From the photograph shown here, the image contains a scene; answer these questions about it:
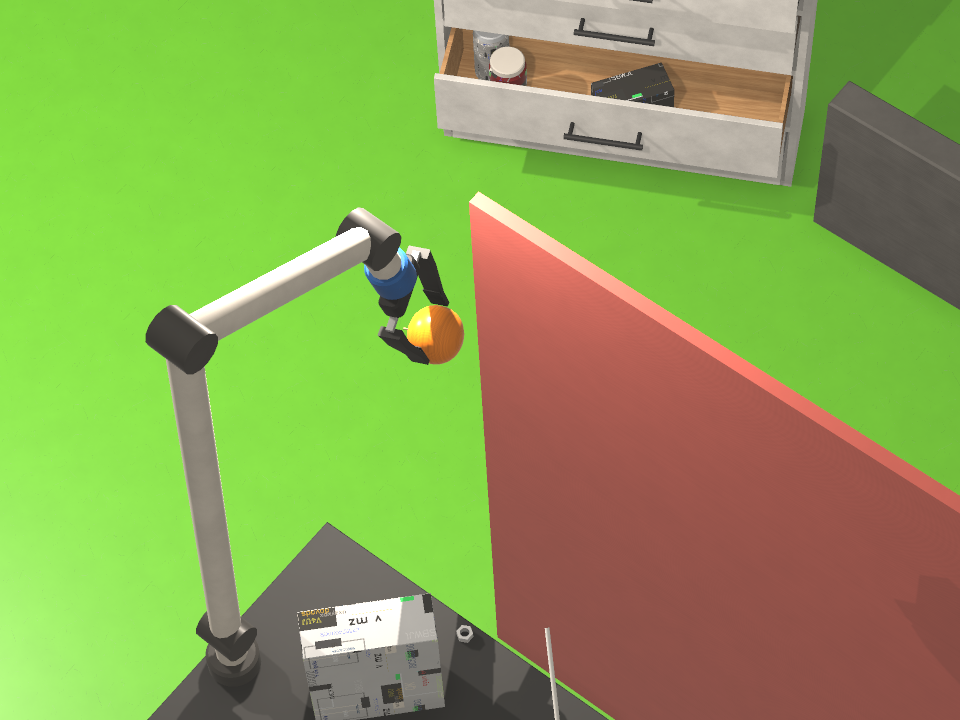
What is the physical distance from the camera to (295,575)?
3577 mm

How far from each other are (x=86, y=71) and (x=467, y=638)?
2.06 m

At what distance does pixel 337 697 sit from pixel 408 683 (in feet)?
0.30

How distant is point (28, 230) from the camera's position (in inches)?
197.57

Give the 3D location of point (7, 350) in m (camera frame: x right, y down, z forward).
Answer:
(-0.851, -0.017, 4.884)

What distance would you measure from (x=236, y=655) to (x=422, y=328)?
477mm

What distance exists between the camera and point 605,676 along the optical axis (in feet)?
14.30

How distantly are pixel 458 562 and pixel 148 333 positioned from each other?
182.5cm

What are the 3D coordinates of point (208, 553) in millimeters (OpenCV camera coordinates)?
(-323, 230, 3227)

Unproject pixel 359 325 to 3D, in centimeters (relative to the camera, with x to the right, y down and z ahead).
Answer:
(-21.7, -6.2, 488.7)

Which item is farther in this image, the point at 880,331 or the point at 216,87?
the point at 216,87

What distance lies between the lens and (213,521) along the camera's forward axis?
3.17 m

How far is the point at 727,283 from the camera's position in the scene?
193.17 inches

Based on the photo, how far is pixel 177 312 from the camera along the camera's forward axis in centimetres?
287.7

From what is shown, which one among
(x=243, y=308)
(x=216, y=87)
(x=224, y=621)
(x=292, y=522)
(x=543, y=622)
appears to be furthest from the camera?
(x=216, y=87)

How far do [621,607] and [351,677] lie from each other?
2.736 feet

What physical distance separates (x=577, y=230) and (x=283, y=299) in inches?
79.46

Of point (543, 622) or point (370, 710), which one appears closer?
point (370, 710)

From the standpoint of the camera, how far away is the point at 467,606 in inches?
180.67

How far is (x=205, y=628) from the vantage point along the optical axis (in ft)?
11.20

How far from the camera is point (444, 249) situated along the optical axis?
496.5cm

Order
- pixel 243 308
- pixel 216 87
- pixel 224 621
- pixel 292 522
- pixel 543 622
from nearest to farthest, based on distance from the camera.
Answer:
pixel 243 308 → pixel 224 621 → pixel 543 622 → pixel 292 522 → pixel 216 87
